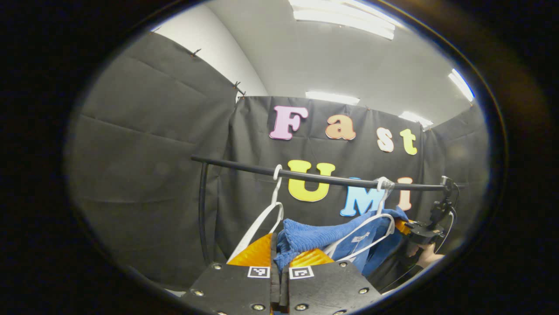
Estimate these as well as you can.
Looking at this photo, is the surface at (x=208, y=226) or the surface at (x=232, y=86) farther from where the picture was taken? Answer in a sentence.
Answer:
Of the surface at (x=208, y=226) and the surface at (x=232, y=86), the camera is farther from the surface at (x=232, y=86).
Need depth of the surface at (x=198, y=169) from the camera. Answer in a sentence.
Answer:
Seen from the camera, the surface at (x=198, y=169) lies at a depth of 94.1 cm.
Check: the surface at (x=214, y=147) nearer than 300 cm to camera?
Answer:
Yes
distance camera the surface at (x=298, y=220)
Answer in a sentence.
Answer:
Along the camera's viewing axis, the surface at (x=298, y=220) is 98.9 cm out.
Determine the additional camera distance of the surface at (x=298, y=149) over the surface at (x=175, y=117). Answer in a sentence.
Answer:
The front-to-back separation from the surface at (x=175, y=117) back to the surface at (x=298, y=149) is 42.7 cm.
